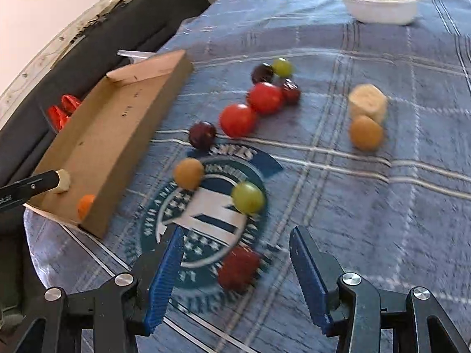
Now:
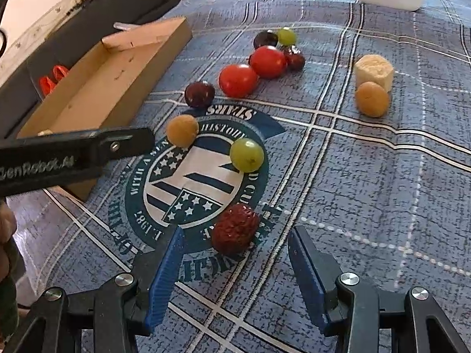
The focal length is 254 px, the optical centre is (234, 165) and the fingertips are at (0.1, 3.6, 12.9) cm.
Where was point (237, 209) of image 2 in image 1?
[241, 248]
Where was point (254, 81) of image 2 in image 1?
[253, 120]
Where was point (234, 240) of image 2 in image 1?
[238, 276]
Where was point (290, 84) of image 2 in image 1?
[288, 120]
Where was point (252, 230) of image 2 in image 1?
[254, 267]
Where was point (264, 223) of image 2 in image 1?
[265, 260]
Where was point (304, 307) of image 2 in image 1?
[300, 333]
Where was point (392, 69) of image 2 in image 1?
[385, 98]
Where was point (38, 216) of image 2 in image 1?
[59, 252]
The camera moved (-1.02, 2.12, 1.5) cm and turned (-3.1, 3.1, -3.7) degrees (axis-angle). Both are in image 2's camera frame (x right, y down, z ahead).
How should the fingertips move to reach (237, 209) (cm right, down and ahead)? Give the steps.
Same point in image 1: (241, 248)
Lens distortion: too large to triangulate
Depth ≈ 14.4 cm
Right of the camera = (x − centre x) × depth ÷ focal length = (237 − 234) × 14.4 ÷ 254 = 0.2 cm
Down from the camera = (y − centre y) × depth ÷ focal length = (209 − 165) × 14.4 ÷ 254 = 2.5 cm
From the fingertips = (right, down, depth) − fingertips = (0.2, 2.5, 14.4) − (0.1, 3.6, 12.9) = (0.1, -1.1, 1.5) cm
If I closed now, would that point be between the fingertips? no
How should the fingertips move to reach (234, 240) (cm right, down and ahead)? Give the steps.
Same point in image 1: (238, 276)
Lens distortion: too large to triangulate
Depth ≈ 13.5 cm
Right of the camera = (x − centre x) × depth ÷ focal length = (234 − 234) × 13.5 ÷ 254 = 0.0 cm
Down from the camera = (y − centre y) × depth ÷ focal length = (240 − 165) × 13.5 ÷ 254 = 4.0 cm
From the fingertips = (right, down, depth) − fingertips = (0.0, 4.0, 13.5) − (0.1, 3.6, 12.9) = (-0.1, 0.4, 0.6) cm
If I closed now, would that point be between the fingertips? yes
